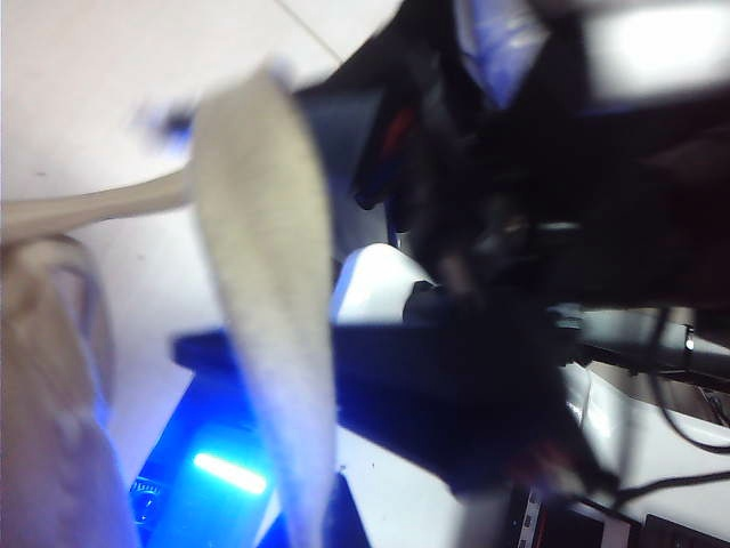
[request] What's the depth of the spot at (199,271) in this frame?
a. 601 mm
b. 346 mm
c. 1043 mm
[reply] b
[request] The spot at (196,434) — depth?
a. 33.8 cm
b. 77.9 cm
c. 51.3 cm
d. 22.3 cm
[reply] a
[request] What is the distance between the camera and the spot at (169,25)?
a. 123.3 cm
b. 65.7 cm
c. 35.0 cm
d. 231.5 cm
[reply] c
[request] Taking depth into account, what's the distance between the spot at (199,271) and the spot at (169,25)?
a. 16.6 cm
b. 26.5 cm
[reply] a
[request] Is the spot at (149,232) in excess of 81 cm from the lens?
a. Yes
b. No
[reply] b
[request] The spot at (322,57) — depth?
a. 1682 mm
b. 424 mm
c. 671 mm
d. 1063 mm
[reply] b
